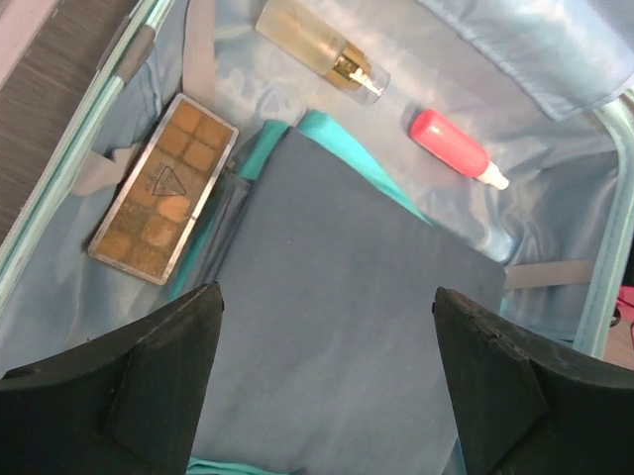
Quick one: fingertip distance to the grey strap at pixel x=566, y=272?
346 mm
